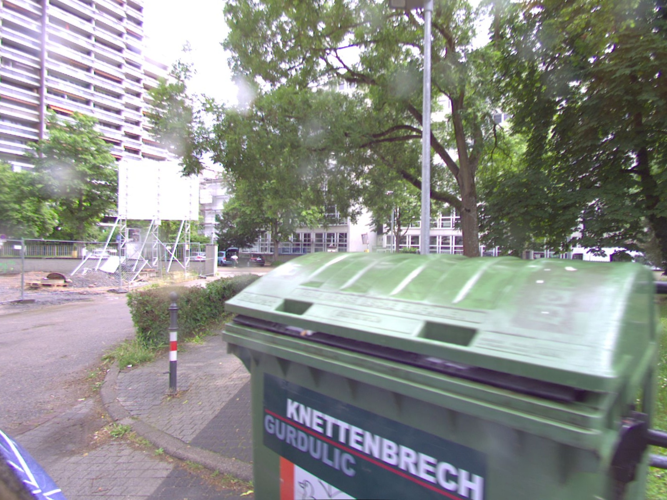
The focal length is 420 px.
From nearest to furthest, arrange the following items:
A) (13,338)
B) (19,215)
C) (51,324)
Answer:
(13,338) → (51,324) → (19,215)

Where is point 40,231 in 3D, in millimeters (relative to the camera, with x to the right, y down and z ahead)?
(-42979, -2512, 56855)

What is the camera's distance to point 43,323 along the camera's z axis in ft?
32.1

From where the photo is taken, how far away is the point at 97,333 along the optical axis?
8275mm

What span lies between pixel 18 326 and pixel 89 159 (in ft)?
80.6

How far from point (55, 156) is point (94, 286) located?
17469 mm

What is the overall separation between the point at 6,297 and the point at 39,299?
1857 mm

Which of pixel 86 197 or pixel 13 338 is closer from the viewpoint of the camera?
pixel 13 338

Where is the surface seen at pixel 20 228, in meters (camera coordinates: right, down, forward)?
(-39.85, -2.53, 49.48)

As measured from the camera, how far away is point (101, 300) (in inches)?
607

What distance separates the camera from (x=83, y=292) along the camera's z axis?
17729 millimetres

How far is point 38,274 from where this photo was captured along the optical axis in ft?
85.1

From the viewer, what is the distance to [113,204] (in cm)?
3002

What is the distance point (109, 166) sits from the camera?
98.7ft

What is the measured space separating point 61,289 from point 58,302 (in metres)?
2.73

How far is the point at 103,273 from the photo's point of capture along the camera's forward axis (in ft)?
73.9

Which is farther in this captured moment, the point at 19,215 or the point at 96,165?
the point at 19,215

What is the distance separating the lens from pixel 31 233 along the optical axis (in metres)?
47.3

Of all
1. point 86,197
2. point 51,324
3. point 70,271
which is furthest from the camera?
point 86,197

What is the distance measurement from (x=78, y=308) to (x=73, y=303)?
5.63ft

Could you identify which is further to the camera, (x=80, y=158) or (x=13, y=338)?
(x=80, y=158)

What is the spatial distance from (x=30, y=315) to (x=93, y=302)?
3449 mm

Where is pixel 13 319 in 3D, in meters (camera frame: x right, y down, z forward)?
(-8.62, 1.71, 10.47)
